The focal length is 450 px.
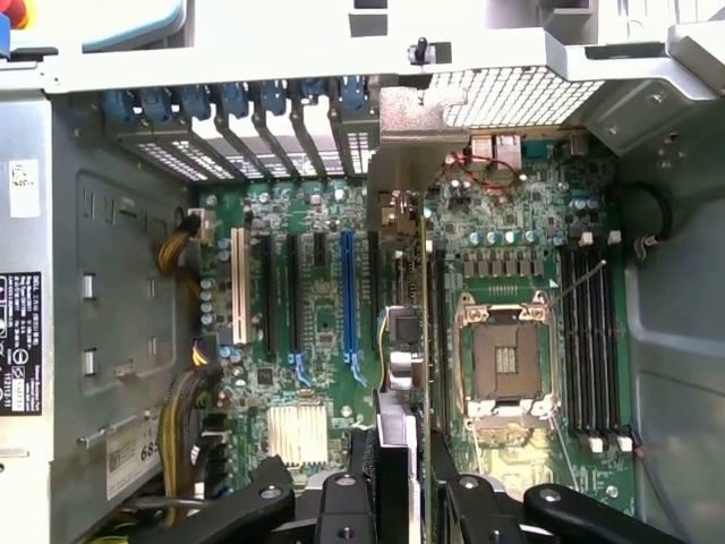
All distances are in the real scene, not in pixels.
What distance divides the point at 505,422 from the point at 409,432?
0.726 ft

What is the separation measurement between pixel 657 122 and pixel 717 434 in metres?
0.176

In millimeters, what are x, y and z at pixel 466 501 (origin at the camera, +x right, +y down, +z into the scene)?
(23, 49, 96)

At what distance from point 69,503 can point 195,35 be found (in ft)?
1.151

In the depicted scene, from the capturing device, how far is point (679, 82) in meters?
0.203

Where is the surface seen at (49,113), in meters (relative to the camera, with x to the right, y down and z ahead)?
(-0.144, -0.075, 0.203)

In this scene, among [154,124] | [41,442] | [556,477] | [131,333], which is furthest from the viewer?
[556,477]

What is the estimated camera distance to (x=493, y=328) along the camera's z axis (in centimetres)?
33.4

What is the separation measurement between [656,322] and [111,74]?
35.1 centimetres

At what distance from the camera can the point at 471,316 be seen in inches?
13.10

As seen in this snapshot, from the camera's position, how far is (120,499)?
0.820 ft

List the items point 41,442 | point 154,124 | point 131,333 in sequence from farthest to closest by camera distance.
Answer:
point 131,333 → point 154,124 → point 41,442

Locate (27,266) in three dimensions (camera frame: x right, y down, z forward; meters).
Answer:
(-0.152, -0.005, 0.201)

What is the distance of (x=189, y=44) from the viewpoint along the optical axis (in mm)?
371

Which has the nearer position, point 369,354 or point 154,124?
point 154,124

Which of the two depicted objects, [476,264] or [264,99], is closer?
[264,99]

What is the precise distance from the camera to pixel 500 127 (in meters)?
0.306

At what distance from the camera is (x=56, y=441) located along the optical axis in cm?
20.0

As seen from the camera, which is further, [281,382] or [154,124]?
[281,382]

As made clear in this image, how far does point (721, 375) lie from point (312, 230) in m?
0.273

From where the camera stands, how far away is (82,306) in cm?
22.1

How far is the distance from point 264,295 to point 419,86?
0.195 m

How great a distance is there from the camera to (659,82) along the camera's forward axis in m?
0.208
